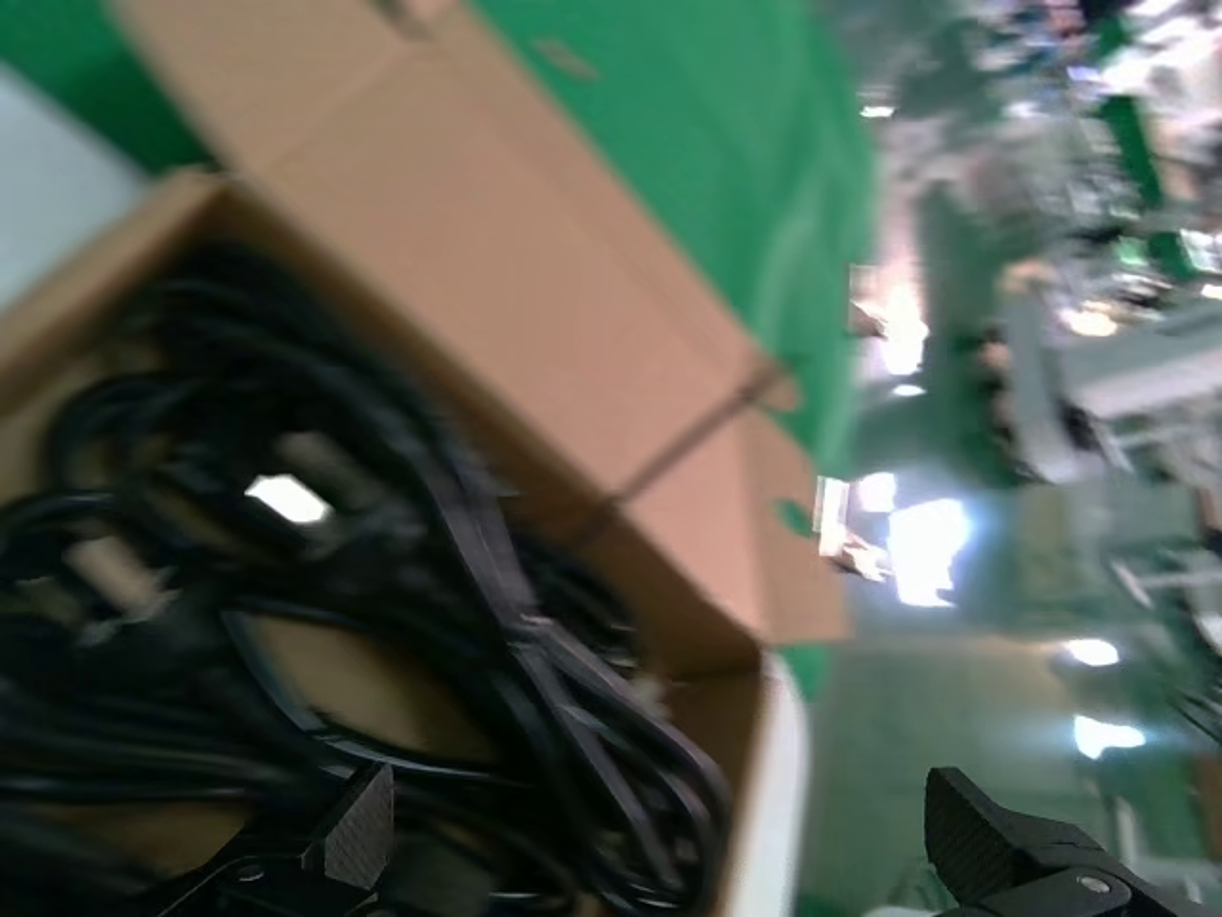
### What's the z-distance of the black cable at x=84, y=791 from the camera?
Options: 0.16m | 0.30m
0.16m

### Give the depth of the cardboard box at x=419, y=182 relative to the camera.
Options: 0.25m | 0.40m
0.25m

